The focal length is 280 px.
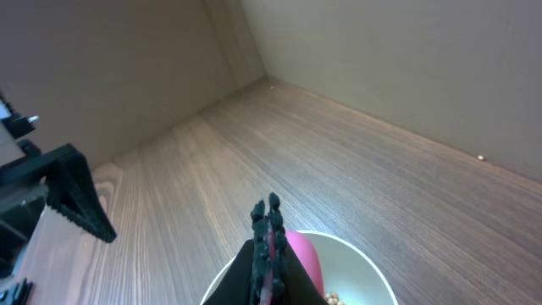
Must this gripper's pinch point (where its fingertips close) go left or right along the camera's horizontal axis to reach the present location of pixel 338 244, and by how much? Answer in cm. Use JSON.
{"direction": "right", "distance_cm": 6.4}

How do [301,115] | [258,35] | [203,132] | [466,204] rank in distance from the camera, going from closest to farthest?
[466,204] → [301,115] → [203,132] → [258,35]

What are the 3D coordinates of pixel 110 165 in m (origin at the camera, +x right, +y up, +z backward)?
(-0.481, -0.042, -0.832)

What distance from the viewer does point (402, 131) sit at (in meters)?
0.489

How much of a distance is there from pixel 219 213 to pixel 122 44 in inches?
22.53

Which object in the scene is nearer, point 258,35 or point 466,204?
point 466,204

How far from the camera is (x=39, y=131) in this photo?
2.456ft

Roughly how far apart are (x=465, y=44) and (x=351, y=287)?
0.306 meters

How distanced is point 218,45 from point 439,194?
2.408 feet

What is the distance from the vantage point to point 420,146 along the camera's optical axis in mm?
447

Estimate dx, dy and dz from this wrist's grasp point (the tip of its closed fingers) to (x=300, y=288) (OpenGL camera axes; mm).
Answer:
(7, 4, 33)

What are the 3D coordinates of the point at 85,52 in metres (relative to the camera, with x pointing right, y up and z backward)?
(-0.484, 0.264, -0.719)

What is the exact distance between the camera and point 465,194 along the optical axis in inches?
13.90

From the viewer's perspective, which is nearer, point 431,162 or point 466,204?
point 466,204

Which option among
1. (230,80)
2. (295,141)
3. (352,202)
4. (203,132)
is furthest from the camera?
(230,80)

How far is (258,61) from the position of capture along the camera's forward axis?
0.932m

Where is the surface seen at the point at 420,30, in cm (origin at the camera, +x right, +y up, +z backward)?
(20.3, 16.2, -36.2)

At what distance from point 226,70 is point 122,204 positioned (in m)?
0.511

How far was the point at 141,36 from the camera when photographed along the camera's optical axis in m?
0.760

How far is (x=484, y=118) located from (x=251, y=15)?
0.673m

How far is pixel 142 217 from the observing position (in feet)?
1.845

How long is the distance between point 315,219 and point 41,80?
2.554 ft

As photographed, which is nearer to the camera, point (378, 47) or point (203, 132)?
point (378, 47)

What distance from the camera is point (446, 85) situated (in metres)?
0.373

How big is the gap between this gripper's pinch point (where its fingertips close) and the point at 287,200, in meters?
0.367

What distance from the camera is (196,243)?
45.1cm

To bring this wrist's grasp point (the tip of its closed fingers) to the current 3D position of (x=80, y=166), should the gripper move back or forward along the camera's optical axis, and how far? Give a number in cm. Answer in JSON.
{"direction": "forward", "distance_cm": 12.9}
